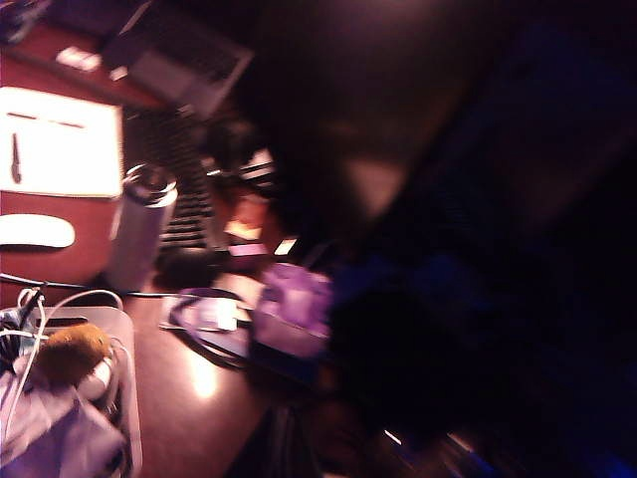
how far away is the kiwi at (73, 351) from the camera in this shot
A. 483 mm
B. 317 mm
A. 483 mm
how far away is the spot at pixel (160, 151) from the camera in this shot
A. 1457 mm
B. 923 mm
B. 923 mm
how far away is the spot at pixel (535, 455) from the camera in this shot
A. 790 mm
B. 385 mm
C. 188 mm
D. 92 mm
A. 790 mm
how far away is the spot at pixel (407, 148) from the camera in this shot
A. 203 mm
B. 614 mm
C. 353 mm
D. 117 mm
B. 614 mm
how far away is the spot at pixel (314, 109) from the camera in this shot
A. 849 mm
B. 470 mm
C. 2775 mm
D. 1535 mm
A. 849 mm
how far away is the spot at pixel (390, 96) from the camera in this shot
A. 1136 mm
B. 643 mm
B. 643 mm
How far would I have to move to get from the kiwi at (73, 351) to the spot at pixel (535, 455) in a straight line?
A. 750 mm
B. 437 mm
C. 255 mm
A. 750 mm
